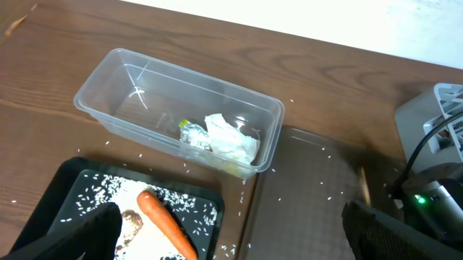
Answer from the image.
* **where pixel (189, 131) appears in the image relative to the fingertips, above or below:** above
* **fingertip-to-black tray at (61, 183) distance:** 39.4 cm
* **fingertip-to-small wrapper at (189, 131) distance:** 34.5 cm
